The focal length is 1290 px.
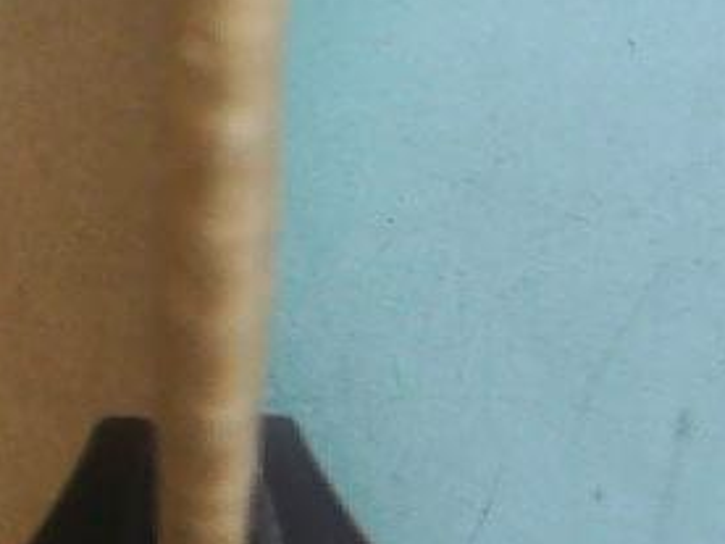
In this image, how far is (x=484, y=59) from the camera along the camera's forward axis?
50.0 centimetres

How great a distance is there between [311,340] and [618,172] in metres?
0.128

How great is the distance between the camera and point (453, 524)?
1.459 feet

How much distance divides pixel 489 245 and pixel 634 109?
0.077 m

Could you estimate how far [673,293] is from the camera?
473mm

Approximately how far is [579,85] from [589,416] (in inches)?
4.90

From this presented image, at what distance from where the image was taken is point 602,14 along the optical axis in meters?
0.507

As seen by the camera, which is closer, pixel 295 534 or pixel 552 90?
pixel 295 534

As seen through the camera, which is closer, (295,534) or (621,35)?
(295,534)

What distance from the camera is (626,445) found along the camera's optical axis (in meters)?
0.455

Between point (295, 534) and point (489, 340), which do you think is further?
point (489, 340)

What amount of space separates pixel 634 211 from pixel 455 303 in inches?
2.86

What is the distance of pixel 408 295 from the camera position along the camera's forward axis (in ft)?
1.540

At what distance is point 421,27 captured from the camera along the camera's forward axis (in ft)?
1.652

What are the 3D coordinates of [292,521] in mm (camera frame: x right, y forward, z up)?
(-5, 100, -19)

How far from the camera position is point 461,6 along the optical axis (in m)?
0.507

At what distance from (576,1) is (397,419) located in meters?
0.178

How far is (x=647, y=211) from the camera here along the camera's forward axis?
1.582 ft

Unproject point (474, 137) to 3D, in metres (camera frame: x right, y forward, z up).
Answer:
(0.041, 0.490, 0.050)

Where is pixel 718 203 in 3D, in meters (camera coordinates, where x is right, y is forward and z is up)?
(0.124, 0.484, 0.025)

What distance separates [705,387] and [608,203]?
7.1 centimetres
